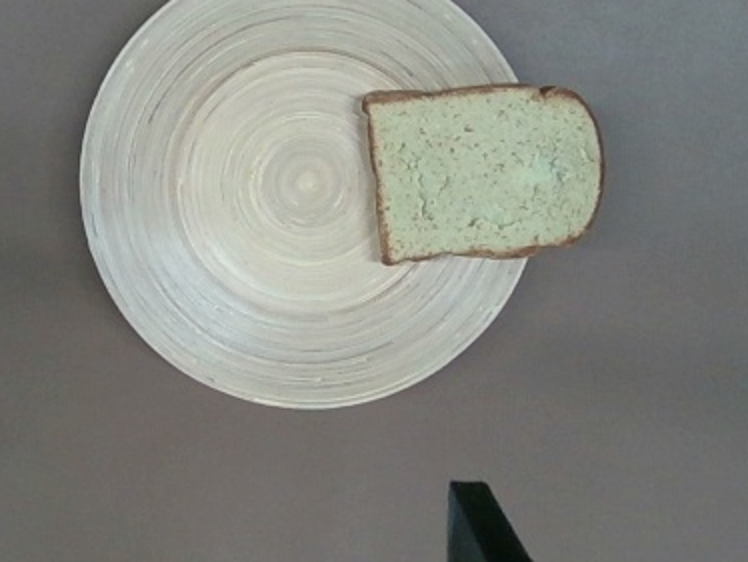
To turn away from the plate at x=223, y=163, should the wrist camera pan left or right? right
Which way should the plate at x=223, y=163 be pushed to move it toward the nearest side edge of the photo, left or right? left
